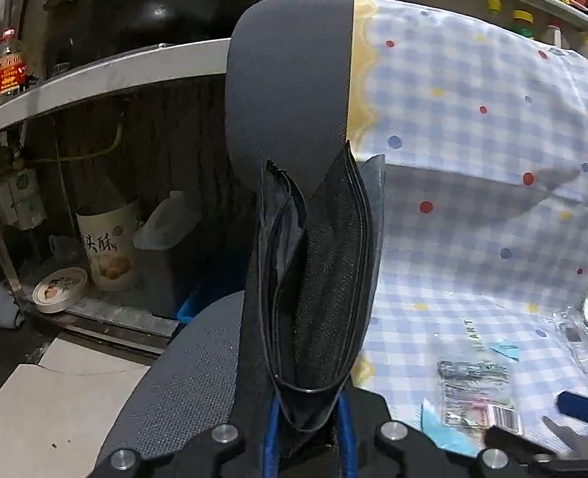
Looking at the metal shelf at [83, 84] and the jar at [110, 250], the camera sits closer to the metal shelf.
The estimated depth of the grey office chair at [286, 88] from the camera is 13.1 in.
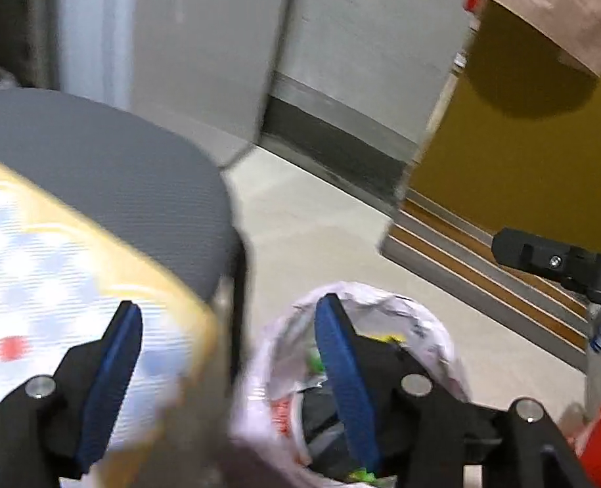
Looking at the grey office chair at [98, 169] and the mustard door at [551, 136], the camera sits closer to the grey office chair.
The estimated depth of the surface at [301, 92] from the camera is 41.3 in.
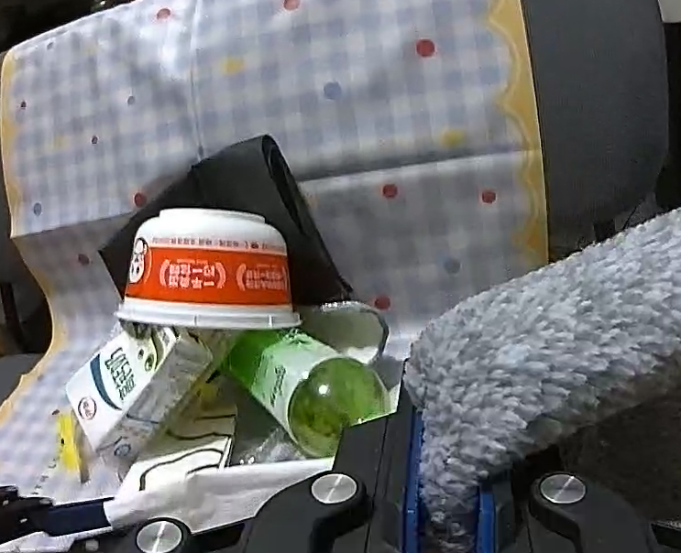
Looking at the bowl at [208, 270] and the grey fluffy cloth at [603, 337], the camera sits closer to the grey fluffy cloth.
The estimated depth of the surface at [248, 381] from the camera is 15.1 in.
